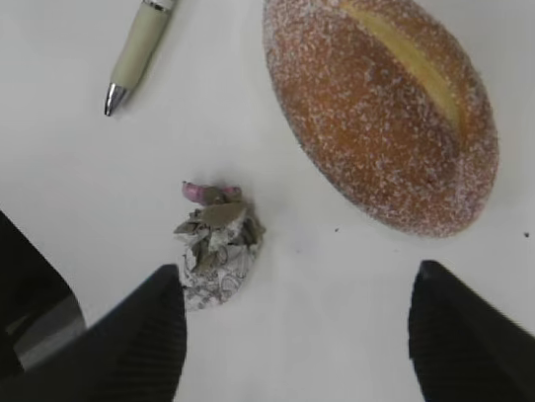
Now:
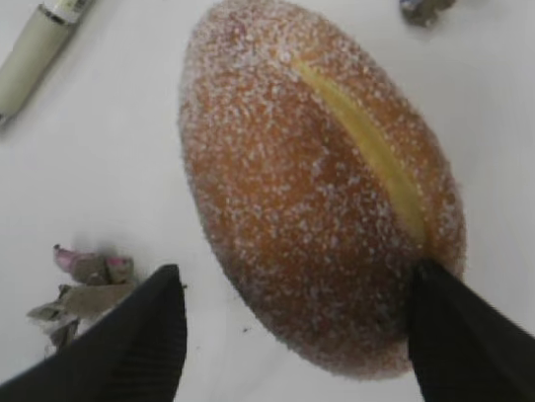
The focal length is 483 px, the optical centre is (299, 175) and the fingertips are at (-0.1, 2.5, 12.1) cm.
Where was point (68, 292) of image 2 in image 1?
[201, 212]
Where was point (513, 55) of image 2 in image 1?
out of view
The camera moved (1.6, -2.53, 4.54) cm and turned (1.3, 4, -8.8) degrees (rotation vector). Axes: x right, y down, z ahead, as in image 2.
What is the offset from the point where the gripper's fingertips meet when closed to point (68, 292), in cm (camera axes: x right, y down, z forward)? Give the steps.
In image 1: (201, 212)
Lens distortion: small
Corrected for the turn = (201, 212) rotated by (-1.3, -4, 8.8) degrees = (160, 205)
Parallax in x = 160 − 68 = 92 px
Pixels from centre = 160 − 299 = -139 px
Depth = (focal length × move right − pixels from centre × move ahead) ÷ parallax = (483 × 1.6 − (-139) × 4.54) ÷ 92 = (772.8 − (-631.06)) ÷ 92 = 1403.86 ÷ 92 = 15.3 cm
Right of the camera = (x − centre x) × depth ÷ focal length = (68 − 299) × 15.3 ÷ 483 = -7.3 cm
Down from the camera = (y − centre y) × depth ÷ focal length = (292 − 175) × 15.3 ÷ 483 = 3.7 cm
From the fingertips = (right, down, depth) − fingertips = (-7.3, 3.7, 15.3) − (-0.1, 2.5, 12.1) = (-7.2, 1.2, 3.2) cm
Is that point where the fingertips would close? no
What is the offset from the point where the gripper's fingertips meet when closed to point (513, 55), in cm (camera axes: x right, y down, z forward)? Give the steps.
In image 1: out of view, so can't triangulate
Depth by eye ≈ 15.1 cm
Right of the camera = (x − centre x) × depth ÷ focal length = (513 − 299) × 15.1 ÷ 483 = 6.7 cm
Down from the camera = (y − centre y) × depth ÷ focal length = (55 − 175) × 15.1 ÷ 483 = -3.8 cm
From the fingertips = (right, down, depth) − fingertips = (6.7, -3.8, 15.1) − (-0.1, 2.5, 12.1) = (6.8, -6.3, 3.0) cm
Is that point where the fingertips would close? no
